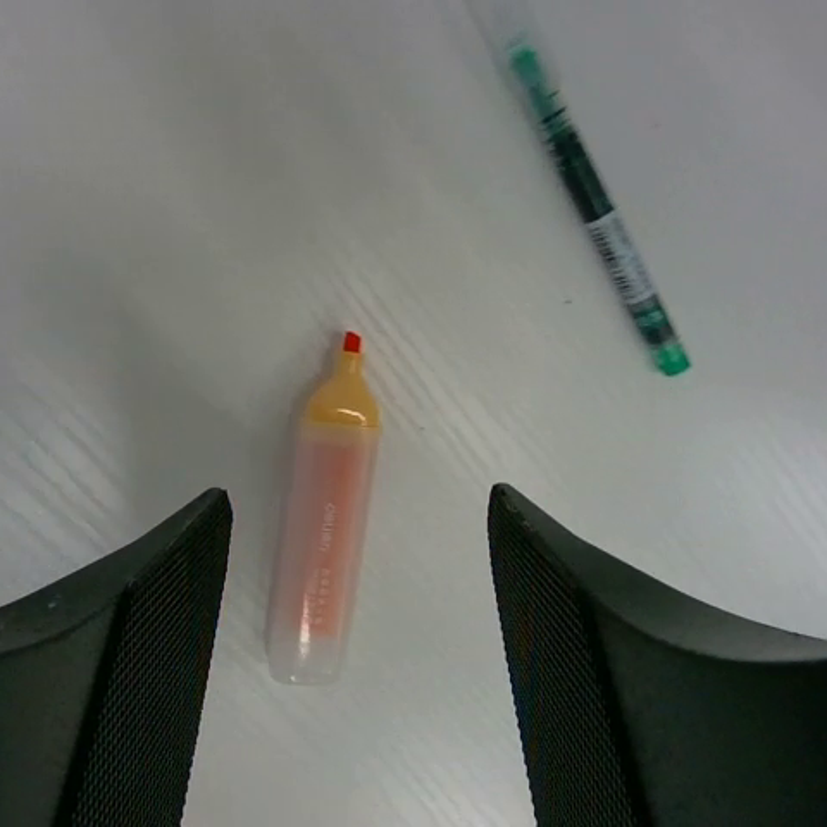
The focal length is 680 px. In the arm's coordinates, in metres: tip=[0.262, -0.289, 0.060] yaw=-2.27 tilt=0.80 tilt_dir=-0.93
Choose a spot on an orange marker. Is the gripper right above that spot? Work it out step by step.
Orange marker: pixel (314, 584)
Going straight down, the gripper lands at: (318, 465)
Offset right in the image ~ -0.002 m
Offset up in the image ~ -0.035 m
Image right, in the arm's axes = (cos(yaw), sin(yaw)) = (cos(-2.27), sin(-2.27)) = (-0.644, -0.765)
Image up, in the arm's axes = (-sin(yaw), cos(yaw)) = (0.765, -0.644)
Move = offset right * image right + offset up * image up = -0.002 * (-0.644, -0.765) + (-0.035) * (0.765, -0.644) = (-0.025, 0.024) m
Goal = tip + move = (0.262, -0.289) + (-0.025, 0.024) = (0.237, -0.265) m
Length of the move = sqrt((-0.025)**2 + 0.024**2) = 0.035 m
Lined up (within 0.02 m)? 0.035 >= 0.02, so no
